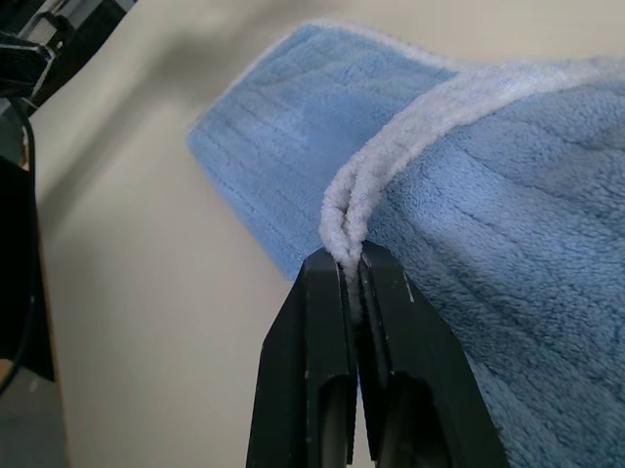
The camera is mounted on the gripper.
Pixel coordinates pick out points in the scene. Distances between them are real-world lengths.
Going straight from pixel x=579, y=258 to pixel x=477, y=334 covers 3 centimetres.
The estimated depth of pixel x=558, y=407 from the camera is 7 centimetres.
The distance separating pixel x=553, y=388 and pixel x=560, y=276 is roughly 2 centimetres.
